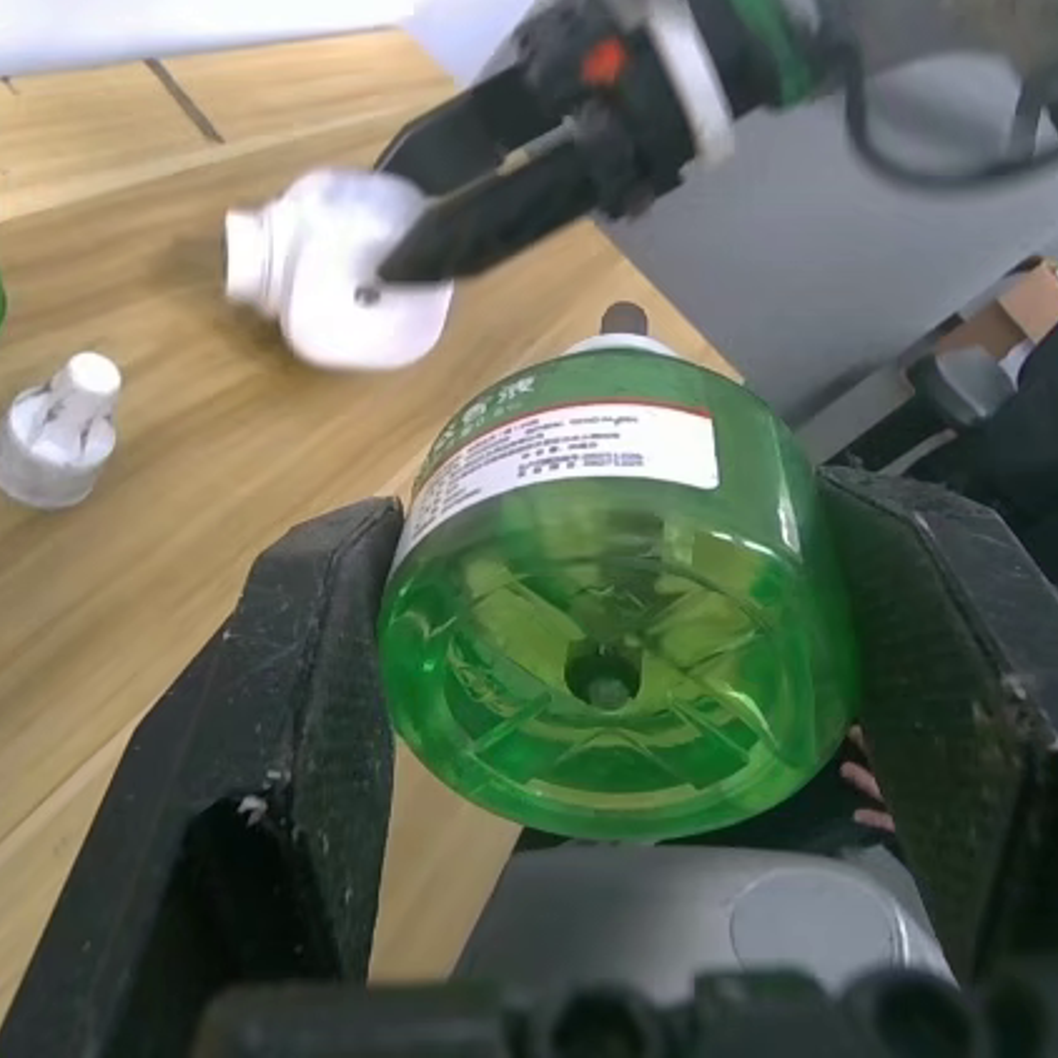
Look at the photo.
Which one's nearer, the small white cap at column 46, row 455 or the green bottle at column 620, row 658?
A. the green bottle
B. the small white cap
A. the green bottle
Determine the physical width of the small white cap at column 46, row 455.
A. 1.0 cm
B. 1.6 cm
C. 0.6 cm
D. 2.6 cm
D. 2.6 cm
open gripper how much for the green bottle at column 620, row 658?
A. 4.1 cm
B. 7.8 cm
A. 4.1 cm
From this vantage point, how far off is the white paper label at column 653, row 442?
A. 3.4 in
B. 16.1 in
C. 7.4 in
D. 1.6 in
A. 3.4 in
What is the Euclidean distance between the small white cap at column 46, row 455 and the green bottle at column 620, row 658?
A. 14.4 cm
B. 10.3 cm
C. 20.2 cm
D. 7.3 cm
C. 20.2 cm
